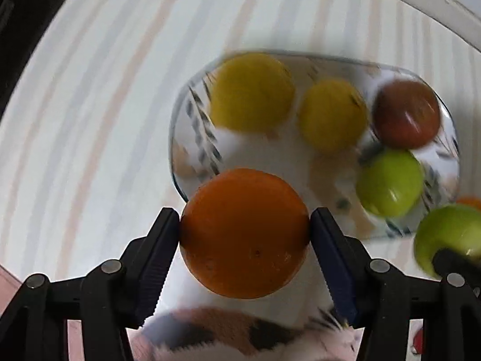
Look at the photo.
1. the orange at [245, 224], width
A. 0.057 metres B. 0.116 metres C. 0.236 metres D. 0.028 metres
A. 0.057 metres
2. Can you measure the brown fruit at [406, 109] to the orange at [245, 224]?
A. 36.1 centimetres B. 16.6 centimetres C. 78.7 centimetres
B. 16.6 centimetres
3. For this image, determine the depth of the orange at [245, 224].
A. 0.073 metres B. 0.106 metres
B. 0.106 metres
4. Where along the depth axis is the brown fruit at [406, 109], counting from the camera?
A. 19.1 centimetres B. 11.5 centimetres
A. 19.1 centimetres
